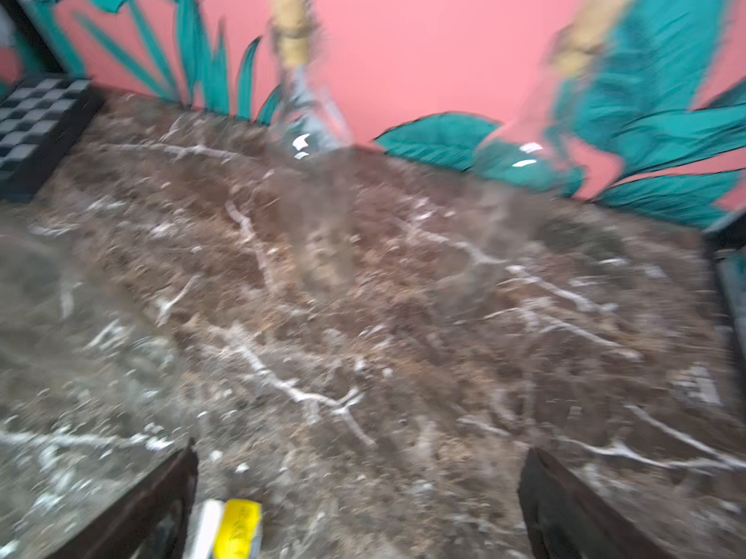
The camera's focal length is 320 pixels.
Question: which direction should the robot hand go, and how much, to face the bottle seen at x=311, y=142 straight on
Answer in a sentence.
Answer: For a straight-on approach to the bottle seen at x=311, y=142, shift the end effector 3.3 centimetres to the left and 7.0 centimetres up.

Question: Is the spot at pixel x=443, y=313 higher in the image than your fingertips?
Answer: Yes.

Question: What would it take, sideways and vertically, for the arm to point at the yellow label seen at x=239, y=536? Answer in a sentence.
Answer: To point right at the yellow label seen at x=239, y=536, I need to shift 9.4 centimetres to the left and 19.3 centimetres down.

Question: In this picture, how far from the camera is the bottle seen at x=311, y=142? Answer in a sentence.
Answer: The picture puts the bottle seen at x=311, y=142 at a depth of 21.8 centimetres.

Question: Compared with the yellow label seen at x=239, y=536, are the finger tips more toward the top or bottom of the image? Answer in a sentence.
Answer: The finger tips are nearer the top of the image than the yellow label seen at x=239, y=536.

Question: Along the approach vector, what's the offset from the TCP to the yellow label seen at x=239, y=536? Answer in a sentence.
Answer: Depth-wise, along the approach, the yellow label seen at x=239, y=536 lies in front of the fingers by 7.9 centimetres.

